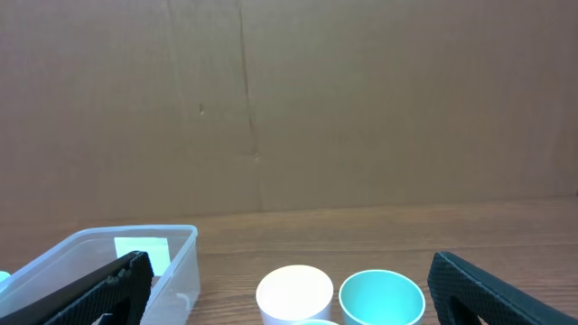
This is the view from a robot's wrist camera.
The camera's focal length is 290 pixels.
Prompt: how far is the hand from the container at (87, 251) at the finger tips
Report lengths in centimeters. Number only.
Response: 44.4

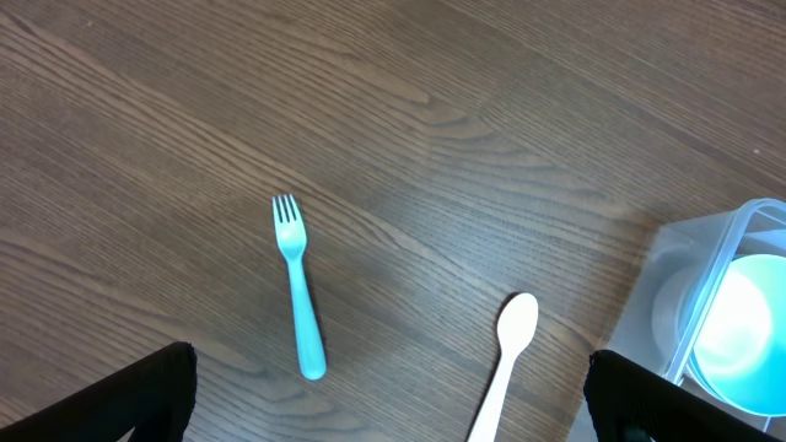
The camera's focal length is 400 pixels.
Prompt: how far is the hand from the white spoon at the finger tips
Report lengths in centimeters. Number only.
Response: 27.9

